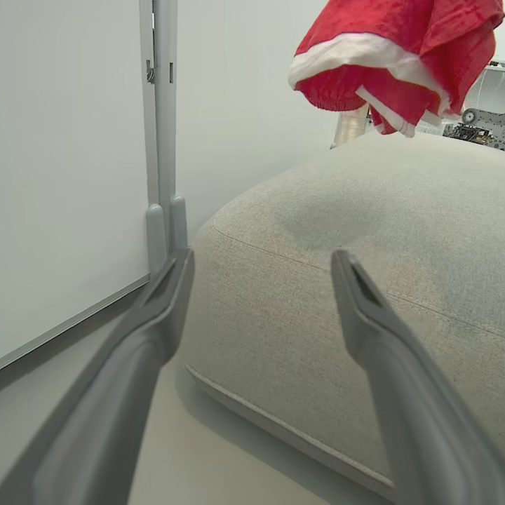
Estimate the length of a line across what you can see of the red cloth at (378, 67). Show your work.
Real size ~ 16.1 cm
Opposite edges: (291, 67), (483, 67)
Size in the image = 483 - 291 = 192 px
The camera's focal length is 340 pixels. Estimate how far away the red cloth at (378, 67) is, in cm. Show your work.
Depth = focal length * real size / size in the image = 340 * 16.1 / 192 = 28.5 cm
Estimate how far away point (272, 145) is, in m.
1.049
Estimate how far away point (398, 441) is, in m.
0.064
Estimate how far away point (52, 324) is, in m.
0.579
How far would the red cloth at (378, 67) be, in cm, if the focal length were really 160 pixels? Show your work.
Depth = focal length * real size / size in the image = 160 * 16.1 / 192 = 13.4 cm
